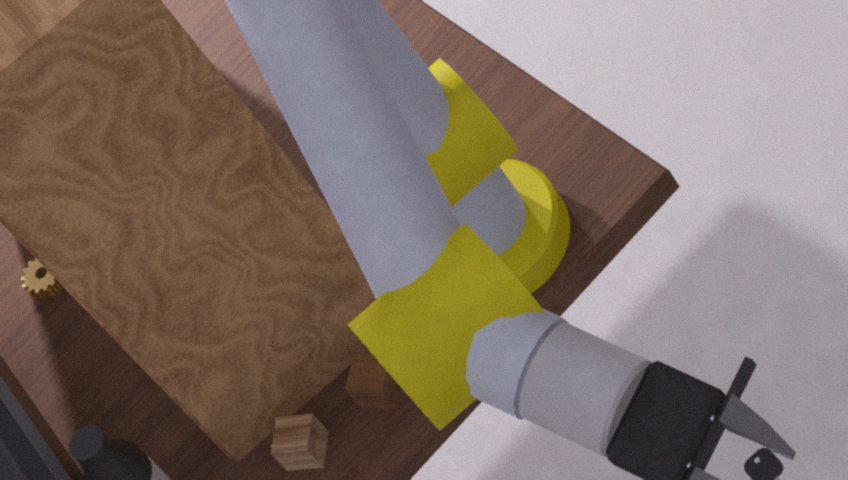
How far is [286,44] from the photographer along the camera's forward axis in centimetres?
223.3

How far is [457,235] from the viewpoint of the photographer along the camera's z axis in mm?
2184

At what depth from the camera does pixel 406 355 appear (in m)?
2.151

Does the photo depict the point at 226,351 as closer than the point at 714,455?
Yes

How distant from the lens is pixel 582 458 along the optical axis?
3321 mm

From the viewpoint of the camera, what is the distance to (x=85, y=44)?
231.7cm

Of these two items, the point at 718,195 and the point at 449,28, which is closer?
the point at 449,28

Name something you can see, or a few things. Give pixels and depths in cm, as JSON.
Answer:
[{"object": "gear", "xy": [40, 282], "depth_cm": 283.7}]

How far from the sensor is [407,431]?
2628mm

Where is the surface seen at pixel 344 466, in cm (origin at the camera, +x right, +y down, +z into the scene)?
(-6.4, 18.1, 263.5)

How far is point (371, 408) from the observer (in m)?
2.653

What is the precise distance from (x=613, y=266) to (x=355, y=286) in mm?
834

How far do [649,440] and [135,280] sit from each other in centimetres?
52.2

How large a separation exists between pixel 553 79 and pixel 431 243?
4.653 feet

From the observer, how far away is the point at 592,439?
2.133m

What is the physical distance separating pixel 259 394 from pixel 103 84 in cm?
38.9

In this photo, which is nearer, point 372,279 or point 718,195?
point 372,279

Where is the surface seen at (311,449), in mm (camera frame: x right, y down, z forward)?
(-90, 167, 2625)
